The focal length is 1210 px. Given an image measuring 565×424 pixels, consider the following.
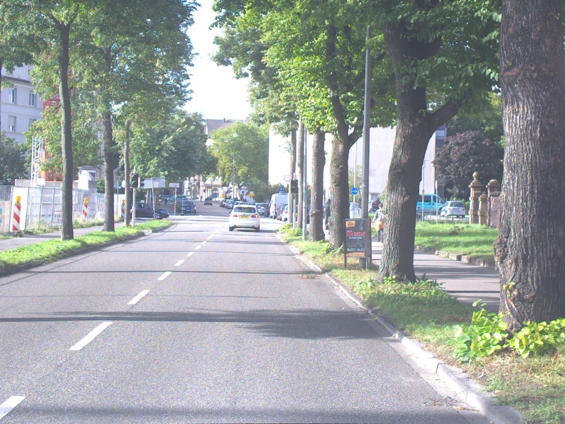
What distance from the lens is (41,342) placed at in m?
13.5

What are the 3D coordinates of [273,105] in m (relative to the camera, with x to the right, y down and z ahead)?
(-0.50, -5.81, 66.60)

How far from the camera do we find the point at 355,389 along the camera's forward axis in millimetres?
10428

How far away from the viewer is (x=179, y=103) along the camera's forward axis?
5404 cm

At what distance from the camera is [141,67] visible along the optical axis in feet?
163

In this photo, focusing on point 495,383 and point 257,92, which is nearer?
point 495,383

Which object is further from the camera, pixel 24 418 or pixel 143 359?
pixel 143 359

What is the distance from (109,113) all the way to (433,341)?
128ft

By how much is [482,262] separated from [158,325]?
17724 mm

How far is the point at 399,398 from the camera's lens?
9.95 m

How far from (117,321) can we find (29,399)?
6.53 meters

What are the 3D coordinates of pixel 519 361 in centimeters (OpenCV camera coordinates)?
(205, 128, 1046)

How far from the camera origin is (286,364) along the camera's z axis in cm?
1180

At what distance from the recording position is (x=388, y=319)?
642 inches

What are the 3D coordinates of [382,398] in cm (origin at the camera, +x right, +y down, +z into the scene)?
(82, 151, 988)

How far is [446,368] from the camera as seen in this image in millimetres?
11106

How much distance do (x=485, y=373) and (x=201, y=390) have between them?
7.90ft

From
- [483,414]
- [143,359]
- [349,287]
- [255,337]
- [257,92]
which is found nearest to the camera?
[483,414]

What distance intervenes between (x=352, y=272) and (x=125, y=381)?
58.0 ft

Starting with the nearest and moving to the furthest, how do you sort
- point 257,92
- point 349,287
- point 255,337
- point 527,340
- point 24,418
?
1. point 24,418
2. point 527,340
3. point 255,337
4. point 349,287
5. point 257,92

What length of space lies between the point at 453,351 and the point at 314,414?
2920mm

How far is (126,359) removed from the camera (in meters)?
12.0

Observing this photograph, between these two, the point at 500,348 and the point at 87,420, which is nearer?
the point at 87,420
